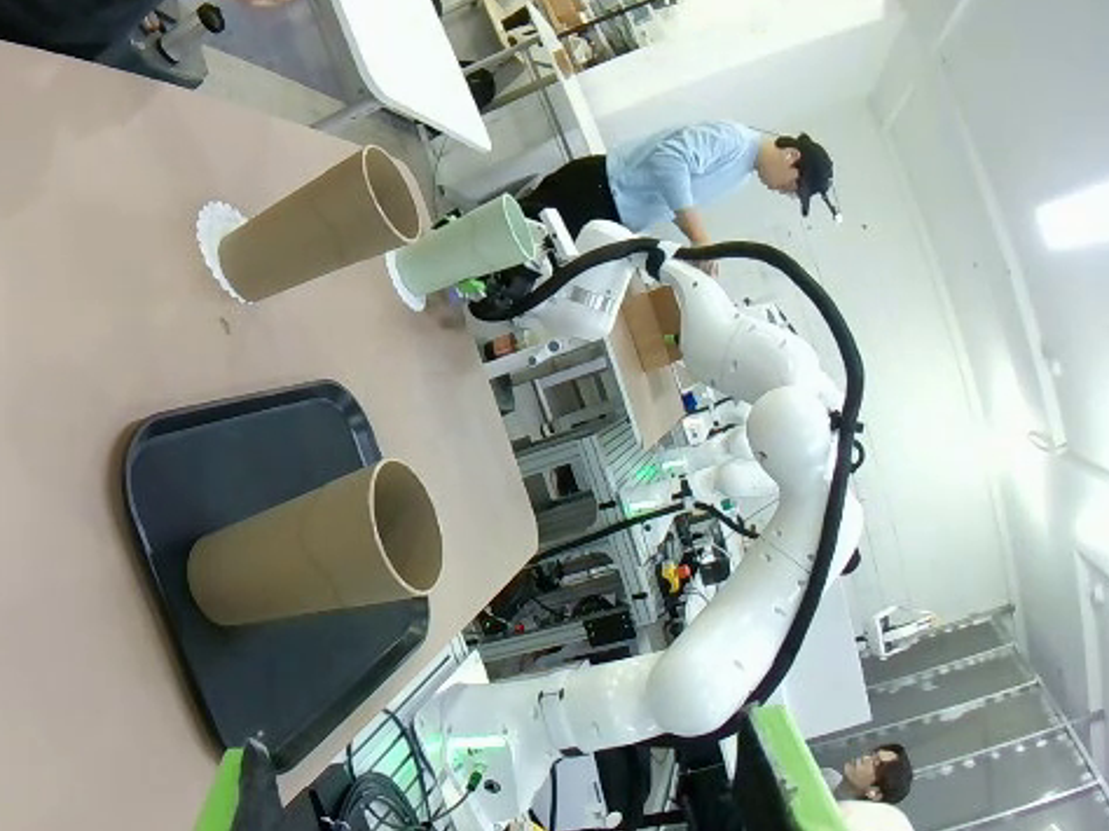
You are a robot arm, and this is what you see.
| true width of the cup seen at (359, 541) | 7 centimeters |
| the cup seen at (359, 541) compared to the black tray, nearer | the cup |
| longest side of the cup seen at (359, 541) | 17 centimeters |
